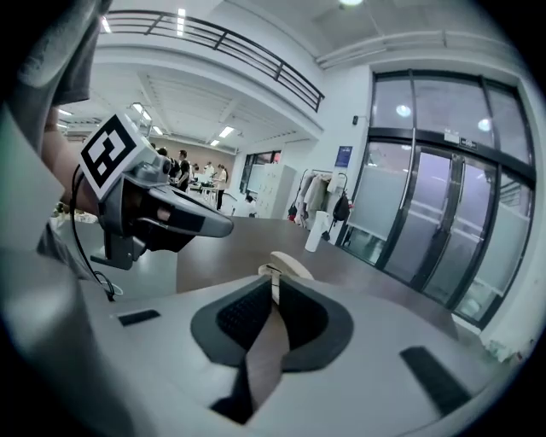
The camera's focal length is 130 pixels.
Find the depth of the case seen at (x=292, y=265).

0.30 m

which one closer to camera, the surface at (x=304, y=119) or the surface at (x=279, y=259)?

The surface at (x=279, y=259)

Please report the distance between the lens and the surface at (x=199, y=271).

0.30 m

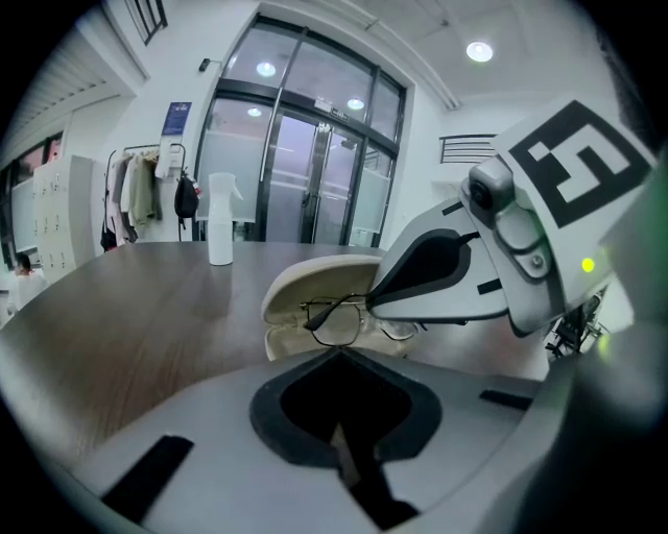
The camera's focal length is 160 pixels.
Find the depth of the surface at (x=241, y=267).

0.32 m

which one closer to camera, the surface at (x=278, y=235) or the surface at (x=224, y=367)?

The surface at (x=224, y=367)

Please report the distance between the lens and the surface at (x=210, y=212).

0.27 m

